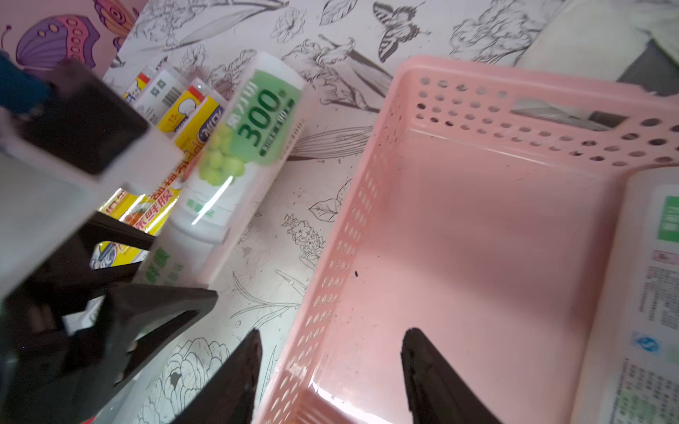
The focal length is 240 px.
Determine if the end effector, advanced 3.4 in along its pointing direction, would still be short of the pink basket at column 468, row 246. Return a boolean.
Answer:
True
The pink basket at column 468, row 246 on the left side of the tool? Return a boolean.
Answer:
False
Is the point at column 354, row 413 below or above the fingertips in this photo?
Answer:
Below
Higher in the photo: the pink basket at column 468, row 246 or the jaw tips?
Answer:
The pink basket at column 468, row 246
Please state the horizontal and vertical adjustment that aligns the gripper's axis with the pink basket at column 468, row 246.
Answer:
Right by 4.9 in and down by 1.7 in
